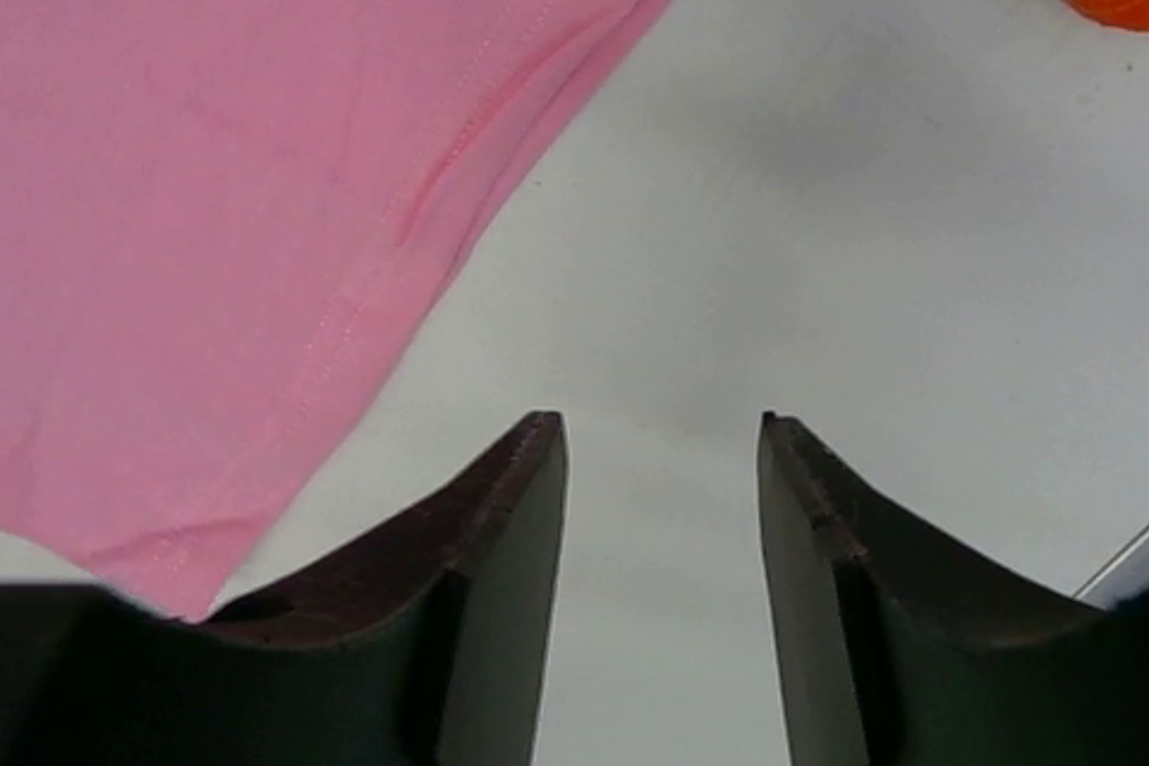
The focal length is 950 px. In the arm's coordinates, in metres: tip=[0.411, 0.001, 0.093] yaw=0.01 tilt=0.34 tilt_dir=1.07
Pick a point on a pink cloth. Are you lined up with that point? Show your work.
Pink cloth: pixel (259, 5)
Where the gripper would land: (598, 194)
Offset right in the picture ≈ -0.067 m
Offset up in the picture ≈ 0.048 m
Picture right, in the arm's axes = (cos(yaw), sin(yaw)) = (cos(0.01), sin(0.01)) = (1.000, 0.010)
Picture up, in the arm's axes = (-sin(yaw), cos(yaw)) = (-0.010, 1.000)
Move = offset right × picture right + offset up × picture up = -0.067 × (1.000, 0.010) + 0.048 × (-0.010, 1.000) = (-0.067, 0.047) m
Target = tip + move = (0.411, 0.001) + (-0.067, 0.047) = (0.344, 0.048) m
Distance to move = √((-0.067)² + 0.047²) = 0.082 m
Lined up (within 0.02 m)? 0.082 ≥ 0.02, so no
